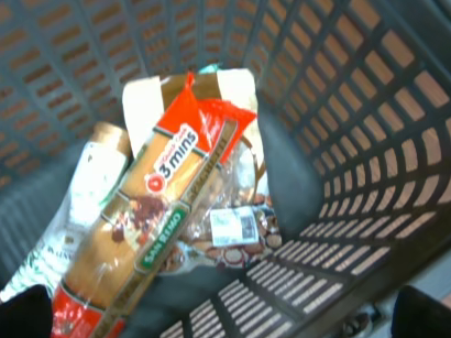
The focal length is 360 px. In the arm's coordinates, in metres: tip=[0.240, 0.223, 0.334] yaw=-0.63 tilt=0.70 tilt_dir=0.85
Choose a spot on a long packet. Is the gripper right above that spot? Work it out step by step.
Long packet: at (125, 249)
Going straight down, the gripper lands at: (195, 275)
Error right in the image ≈ -0.068 m
Error up in the image ≈ 0.025 m
Image right, in the arm's axes = (cos(yaw), sin(yaw)) = (cos(-0.63), sin(-0.63)) = (0.808, -0.589)
Image up, in the arm's axes = (-sin(yaw), cos(yaw)) = (0.589, 0.808)
Move = error right * image right + error up * image up = -0.068 * (0.808, -0.589) + 0.025 * (0.589, 0.808) = (-0.040, 0.060) m
Target = tip + move = (0.240, 0.223) + (-0.040, 0.060) = (0.200, 0.283) m
Length of the move = sqrt((-0.040)^2 + 0.060^2) = 0.072 m
Lined up (within 0.02 m)? 0.072 >= 0.02, so no
